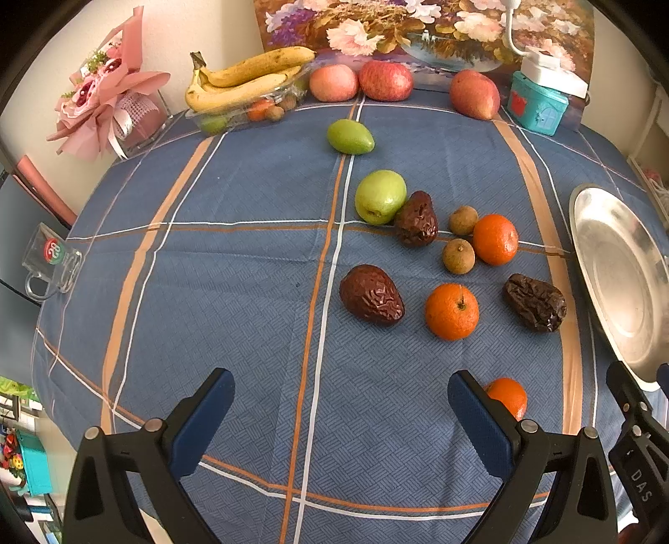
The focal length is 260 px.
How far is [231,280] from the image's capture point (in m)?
0.20

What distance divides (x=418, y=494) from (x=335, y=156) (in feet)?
1.02

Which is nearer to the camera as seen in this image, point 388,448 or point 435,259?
point 388,448

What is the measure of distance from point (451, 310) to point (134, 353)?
277mm

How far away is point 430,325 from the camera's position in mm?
158

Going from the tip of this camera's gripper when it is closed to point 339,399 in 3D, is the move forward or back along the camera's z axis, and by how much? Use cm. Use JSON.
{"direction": "forward", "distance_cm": 2.8}

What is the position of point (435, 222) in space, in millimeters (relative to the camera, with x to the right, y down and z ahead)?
(72, -53, 176)

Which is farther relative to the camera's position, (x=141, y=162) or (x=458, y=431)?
(x=141, y=162)

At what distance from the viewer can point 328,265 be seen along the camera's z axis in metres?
0.20

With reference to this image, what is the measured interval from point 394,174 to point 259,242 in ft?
0.42

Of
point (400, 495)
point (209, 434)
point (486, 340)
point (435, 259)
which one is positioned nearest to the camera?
point (209, 434)

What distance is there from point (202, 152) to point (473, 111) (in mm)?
392

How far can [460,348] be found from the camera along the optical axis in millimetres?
161

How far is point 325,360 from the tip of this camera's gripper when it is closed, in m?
0.04

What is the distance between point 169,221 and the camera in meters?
0.25

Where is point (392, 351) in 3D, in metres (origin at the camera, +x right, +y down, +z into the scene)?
(0.036, 0.039, 0.167)

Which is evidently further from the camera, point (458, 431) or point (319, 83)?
point (319, 83)

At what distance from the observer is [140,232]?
0.26m

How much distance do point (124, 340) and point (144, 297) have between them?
5.2 cm

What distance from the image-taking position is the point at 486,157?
22.4cm

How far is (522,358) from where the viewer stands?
149 mm

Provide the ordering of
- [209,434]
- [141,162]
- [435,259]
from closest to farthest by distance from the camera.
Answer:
1. [209,434]
2. [435,259]
3. [141,162]

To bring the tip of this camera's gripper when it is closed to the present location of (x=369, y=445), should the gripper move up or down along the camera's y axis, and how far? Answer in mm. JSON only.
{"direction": "down", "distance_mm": 62}

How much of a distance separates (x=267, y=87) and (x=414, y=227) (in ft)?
0.95

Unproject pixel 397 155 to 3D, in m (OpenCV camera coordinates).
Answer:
(0.062, -0.145, 0.237)

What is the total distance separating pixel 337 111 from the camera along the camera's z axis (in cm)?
29.0

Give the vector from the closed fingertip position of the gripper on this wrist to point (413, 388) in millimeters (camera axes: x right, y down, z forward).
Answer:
(49, 27, 25)
